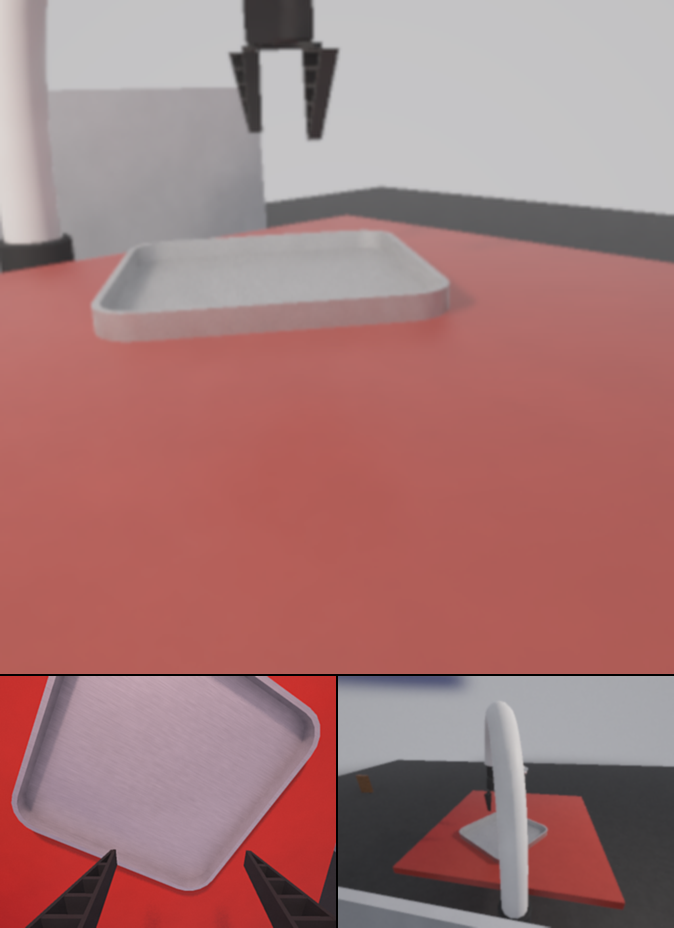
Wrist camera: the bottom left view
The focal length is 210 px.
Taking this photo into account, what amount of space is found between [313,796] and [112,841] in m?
0.301

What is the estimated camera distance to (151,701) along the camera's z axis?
249 mm

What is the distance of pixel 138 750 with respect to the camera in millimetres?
270

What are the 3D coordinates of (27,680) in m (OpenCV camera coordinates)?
(-0.156, -0.136, 0.238)

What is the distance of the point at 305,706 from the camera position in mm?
240

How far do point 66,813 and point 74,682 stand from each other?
0.545 ft

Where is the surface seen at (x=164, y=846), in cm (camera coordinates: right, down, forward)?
(-0.5, 6.9, 32.8)

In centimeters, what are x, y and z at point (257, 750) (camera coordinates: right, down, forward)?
(11.5, -6.7, 27.6)

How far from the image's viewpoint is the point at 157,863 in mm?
339

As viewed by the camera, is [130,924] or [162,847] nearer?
[162,847]

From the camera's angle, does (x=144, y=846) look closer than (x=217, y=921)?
Yes

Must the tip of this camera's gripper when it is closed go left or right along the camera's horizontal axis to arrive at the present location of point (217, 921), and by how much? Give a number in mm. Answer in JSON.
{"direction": "right", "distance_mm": 83}

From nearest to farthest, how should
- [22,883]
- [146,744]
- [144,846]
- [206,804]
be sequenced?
[146,744] < [206,804] < [144,846] < [22,883]

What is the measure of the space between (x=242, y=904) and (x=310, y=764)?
0.862ft

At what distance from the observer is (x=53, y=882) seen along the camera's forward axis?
0.349 meters

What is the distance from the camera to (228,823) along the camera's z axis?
31.7cm

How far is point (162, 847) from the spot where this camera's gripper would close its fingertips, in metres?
0.163

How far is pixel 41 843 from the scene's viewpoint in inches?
12.60

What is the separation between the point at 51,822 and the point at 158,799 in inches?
6.15

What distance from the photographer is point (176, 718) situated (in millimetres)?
257

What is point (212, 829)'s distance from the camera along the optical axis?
320mm

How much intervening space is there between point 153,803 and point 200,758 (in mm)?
88

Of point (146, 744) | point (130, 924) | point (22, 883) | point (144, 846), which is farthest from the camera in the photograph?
point (130, 924)

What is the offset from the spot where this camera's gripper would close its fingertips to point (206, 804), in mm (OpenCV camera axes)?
(44, -41, 134)

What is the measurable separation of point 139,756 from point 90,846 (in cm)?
14.7

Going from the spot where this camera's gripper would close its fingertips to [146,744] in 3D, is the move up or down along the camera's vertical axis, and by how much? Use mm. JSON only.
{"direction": "up", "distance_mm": 116}

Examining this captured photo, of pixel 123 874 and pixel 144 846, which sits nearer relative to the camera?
pixel 144 846
